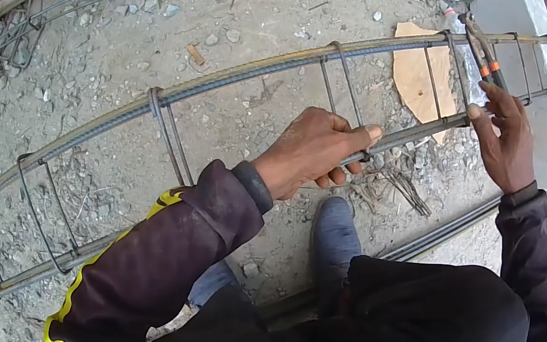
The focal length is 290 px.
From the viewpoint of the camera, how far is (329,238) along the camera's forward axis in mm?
550

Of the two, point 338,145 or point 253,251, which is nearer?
point 338,145

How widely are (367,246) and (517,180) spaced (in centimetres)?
40.2

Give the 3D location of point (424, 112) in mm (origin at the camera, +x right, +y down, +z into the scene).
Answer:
(355, -146, 624)

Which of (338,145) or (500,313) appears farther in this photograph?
(338,145)

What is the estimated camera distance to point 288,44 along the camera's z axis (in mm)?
548

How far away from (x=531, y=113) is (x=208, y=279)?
887mm

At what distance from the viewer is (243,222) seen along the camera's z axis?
0.776 feet

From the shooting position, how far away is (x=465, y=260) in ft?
2.221

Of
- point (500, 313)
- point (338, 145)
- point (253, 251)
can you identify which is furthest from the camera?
point (253, 251)

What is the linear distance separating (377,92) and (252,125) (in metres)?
0.286

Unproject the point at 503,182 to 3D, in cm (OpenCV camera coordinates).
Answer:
(26.0, 1.0, 26.0)

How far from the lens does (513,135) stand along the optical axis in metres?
0.250

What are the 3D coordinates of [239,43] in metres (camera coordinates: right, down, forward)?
(-0.075, -0.248, 0.538)

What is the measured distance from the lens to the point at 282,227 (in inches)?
22.65

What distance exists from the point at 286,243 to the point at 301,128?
1.168ft

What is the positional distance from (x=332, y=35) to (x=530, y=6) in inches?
21.05

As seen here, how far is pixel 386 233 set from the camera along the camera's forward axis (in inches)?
24.53

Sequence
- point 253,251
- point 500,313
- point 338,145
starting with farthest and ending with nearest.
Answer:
point 253,251 → point 338,145 → point 500,313

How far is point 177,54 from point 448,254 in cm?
81.0

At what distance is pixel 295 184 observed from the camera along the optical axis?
272mm

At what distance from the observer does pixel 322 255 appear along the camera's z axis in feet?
1.777
